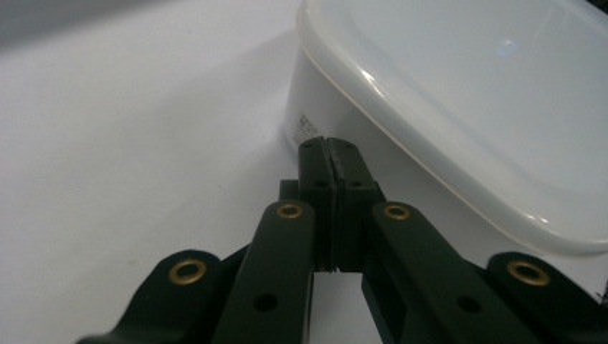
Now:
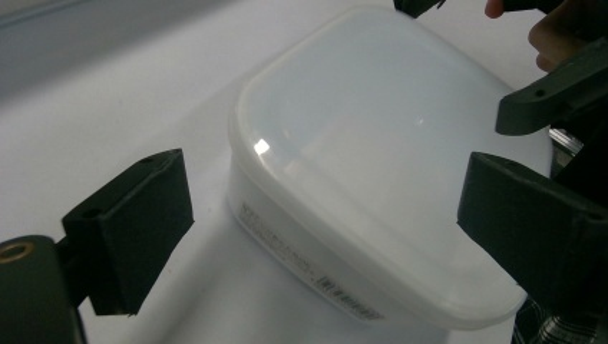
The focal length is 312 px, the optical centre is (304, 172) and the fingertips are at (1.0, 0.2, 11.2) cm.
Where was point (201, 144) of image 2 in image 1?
[256, 80]
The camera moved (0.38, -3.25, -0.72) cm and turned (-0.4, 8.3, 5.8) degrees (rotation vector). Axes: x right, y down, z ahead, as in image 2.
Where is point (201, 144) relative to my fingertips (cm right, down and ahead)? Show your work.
Match in image 1: (256, 80)
Lens distortion: small
With the camera's turn undone = (256, 80) rotated by (0.4, -8.3, -5.8) degrees = (199, 82)
Shift in y = 82 - 144 = -62 px
Pixels from centre = 82 - 172 = -90 px
Depth = (focal length * move down - pixels from centre * move ahead) / shift = (312 * (-3.25) - (-90) * (-0.72)) / (-62) = (-1014 - 64.8) / (-62) = -1078.8 / (-62) = 17.4 cm
Right of the camera = (x - centre x) * depth / focal length = (201 - 304) * 17.4 / 312 = -5.7 cm
Down from the camera = (y - centre y) * depth / focal length = (144 - 172) * 17.4 / 312 = -1.6 cm
Offset = (right, down, depth) - fingertips = (-5.7, -1.6, 17.4) - (1.0, 0.2, 11.2) = (-6.7, -1.8, 6.2) cm
Between the fingers? no
